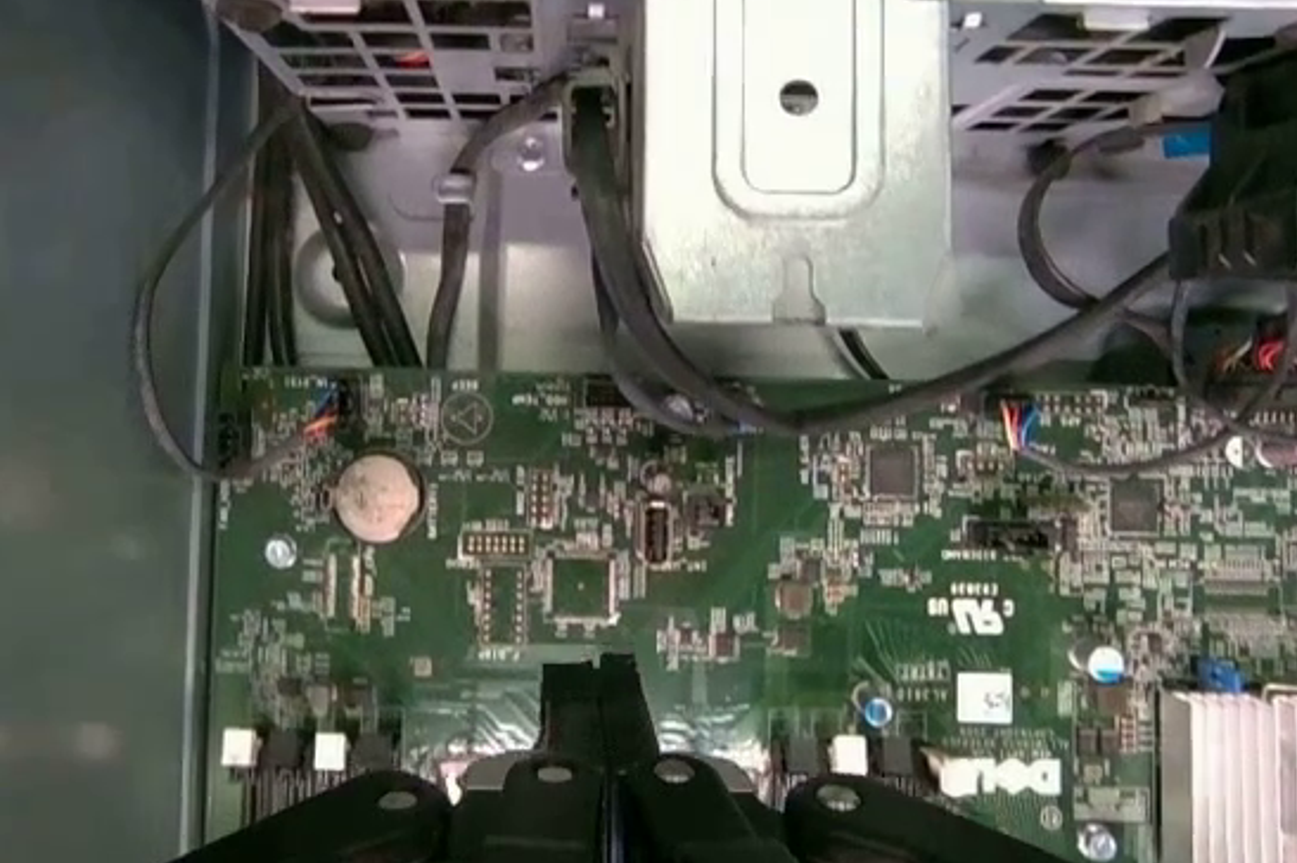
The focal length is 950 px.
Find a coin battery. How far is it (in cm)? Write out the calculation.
Position in the image: (375, 496)
Edge pixels: (346, 528), (411, 463)
Apparent span = √((411 − 346)² + (528 − 463)²) = 92 px
Real span ≈ 2.2 cm
Depth = focal length × real span / apparent span = 950 × 2.2 / 92 = 22.7 cm
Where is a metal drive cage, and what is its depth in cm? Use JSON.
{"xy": [800, 114], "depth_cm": 14.8}
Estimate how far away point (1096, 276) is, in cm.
24.1
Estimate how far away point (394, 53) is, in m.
0.186
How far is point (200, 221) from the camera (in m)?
0.219
